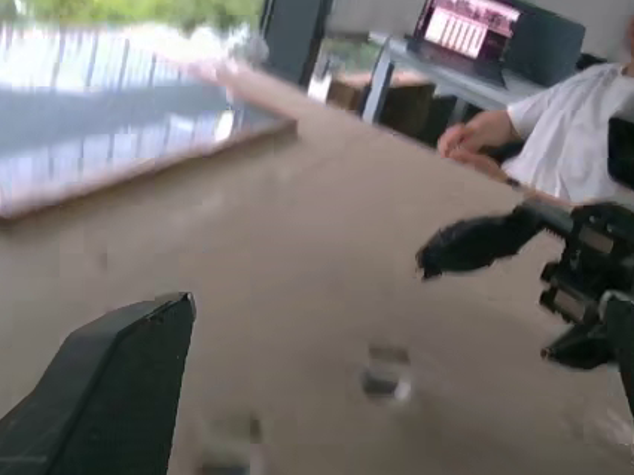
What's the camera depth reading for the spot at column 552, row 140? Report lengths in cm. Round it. That's 109 centimetres.
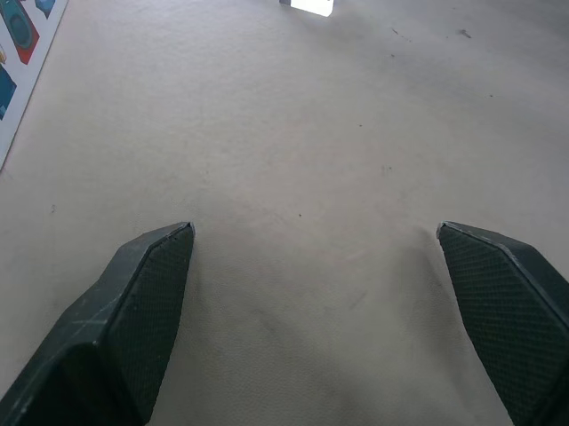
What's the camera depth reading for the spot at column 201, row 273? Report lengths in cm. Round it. That's 10 centimetres.
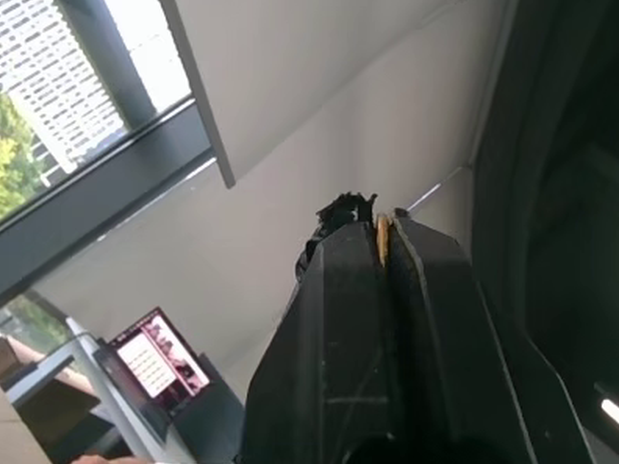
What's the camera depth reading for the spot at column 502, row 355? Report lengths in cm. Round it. That's 7 centimetres.
